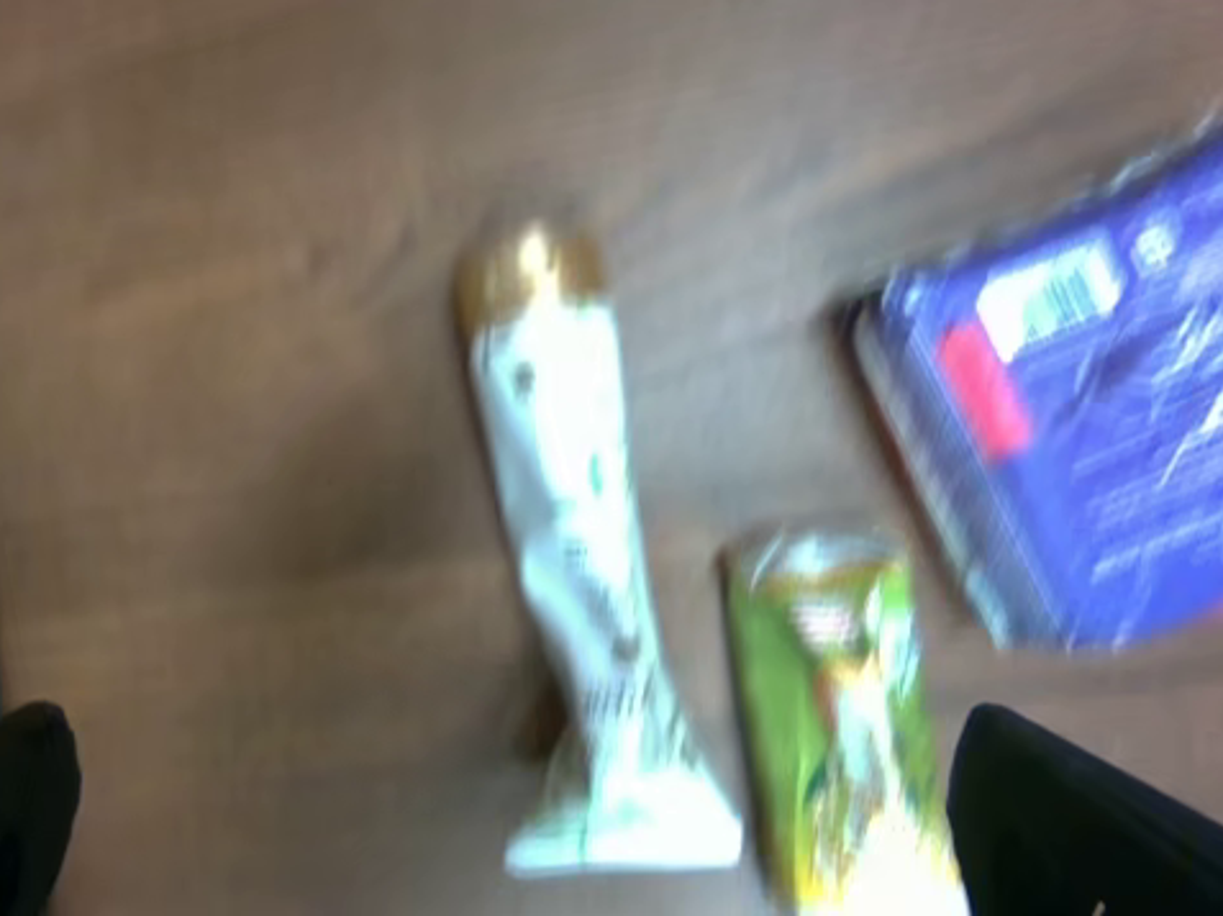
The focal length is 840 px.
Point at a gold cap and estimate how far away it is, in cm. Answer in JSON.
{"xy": [537, 270], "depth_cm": 25.3}
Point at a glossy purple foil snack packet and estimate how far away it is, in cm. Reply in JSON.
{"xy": [1090, 352], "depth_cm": 22.7}
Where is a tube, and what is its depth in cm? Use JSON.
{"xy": [634, 814], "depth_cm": 25.6}
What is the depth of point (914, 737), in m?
0.26
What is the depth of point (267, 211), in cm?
30.7
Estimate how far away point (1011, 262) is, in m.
0.23
